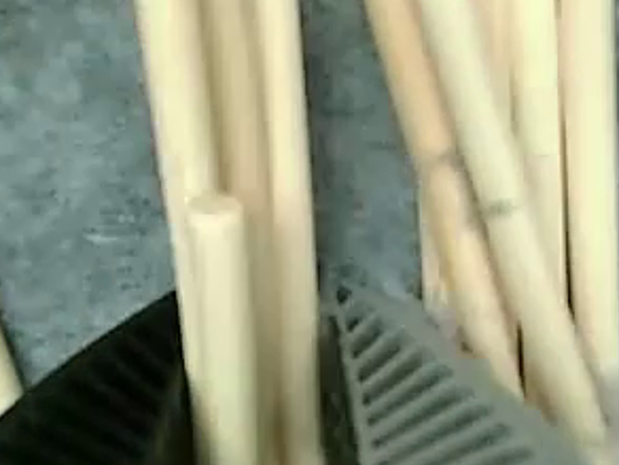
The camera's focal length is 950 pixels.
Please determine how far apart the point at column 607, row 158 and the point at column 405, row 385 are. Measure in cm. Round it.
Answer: 5 centimetres
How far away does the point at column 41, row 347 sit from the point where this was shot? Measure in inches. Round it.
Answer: 6 inches
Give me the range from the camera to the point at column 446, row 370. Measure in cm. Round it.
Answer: 11 centimetres
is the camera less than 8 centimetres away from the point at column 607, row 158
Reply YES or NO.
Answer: NO
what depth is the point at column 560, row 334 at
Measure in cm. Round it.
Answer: 14 centimetres
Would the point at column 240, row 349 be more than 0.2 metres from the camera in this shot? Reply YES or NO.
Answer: NO
